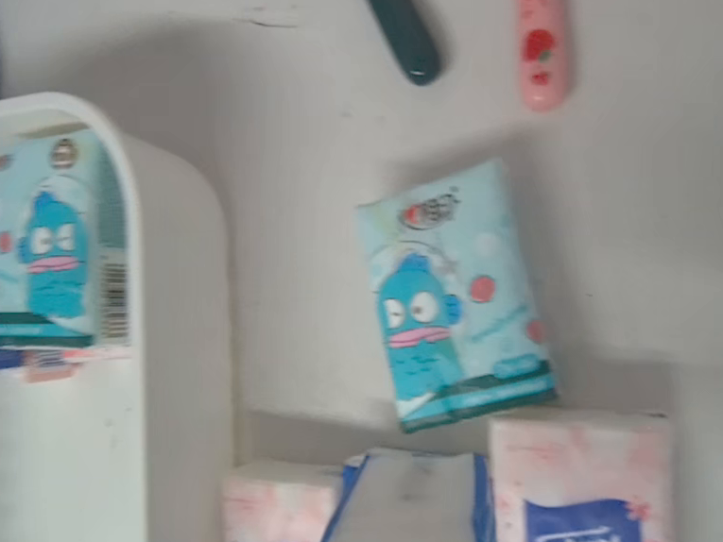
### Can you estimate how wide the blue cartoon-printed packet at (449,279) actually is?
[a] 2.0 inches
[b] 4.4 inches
[a] 2.0 inches

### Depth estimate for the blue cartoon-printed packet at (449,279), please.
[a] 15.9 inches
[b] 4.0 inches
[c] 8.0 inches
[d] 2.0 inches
[c] 8.0 inches

